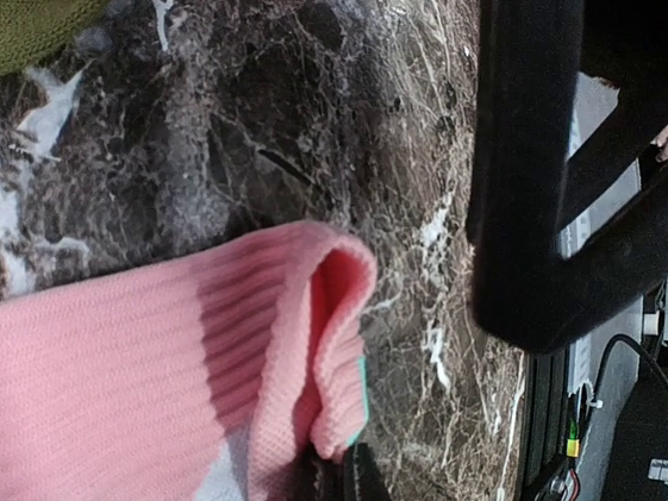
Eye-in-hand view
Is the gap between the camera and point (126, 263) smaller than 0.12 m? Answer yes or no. Yes
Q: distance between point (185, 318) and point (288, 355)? About 0.022 m
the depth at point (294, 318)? About 0.077 m
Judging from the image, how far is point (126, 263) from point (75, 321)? About 0.017 m
